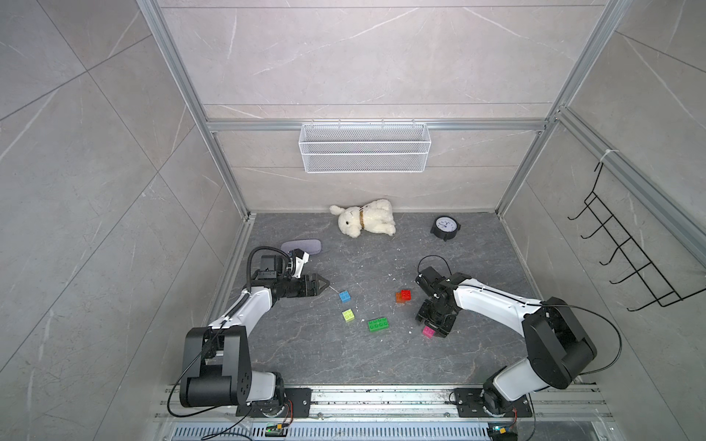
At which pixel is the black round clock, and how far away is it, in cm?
(445, 228), 113.2 cm
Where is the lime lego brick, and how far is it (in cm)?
(348, 315), 90.1 cm
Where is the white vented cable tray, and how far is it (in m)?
(185, 431), 0.717 m
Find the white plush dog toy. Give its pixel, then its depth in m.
(376, 215), 1.077 m
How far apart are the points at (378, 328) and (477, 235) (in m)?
0.600
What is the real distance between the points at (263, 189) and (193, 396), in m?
0.887
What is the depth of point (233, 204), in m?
1.190
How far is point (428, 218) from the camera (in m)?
1.209
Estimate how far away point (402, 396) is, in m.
0.768
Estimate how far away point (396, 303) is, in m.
0.948
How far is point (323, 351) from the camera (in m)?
0.843
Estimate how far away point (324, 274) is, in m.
1.025
